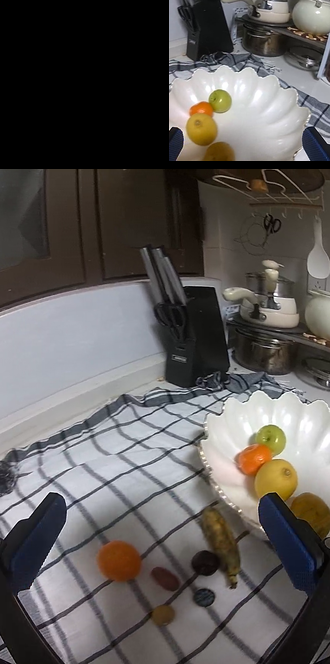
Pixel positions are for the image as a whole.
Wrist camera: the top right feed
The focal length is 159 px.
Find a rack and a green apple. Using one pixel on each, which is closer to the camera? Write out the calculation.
Rack: at (312, 40), depth ≈ 45.7 cm
Green apple: at (220, 100), depth ≈ 31.7 cm
Comparison: 31.7 < 45.7
Closer to the camera: green apple
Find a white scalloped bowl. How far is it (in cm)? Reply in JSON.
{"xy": [266, 91], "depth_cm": 35.9}
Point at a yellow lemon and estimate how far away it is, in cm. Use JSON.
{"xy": [202, 129], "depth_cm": 23.1}
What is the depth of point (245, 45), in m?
0.637
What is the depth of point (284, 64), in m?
0.583
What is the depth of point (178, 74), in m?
0.464
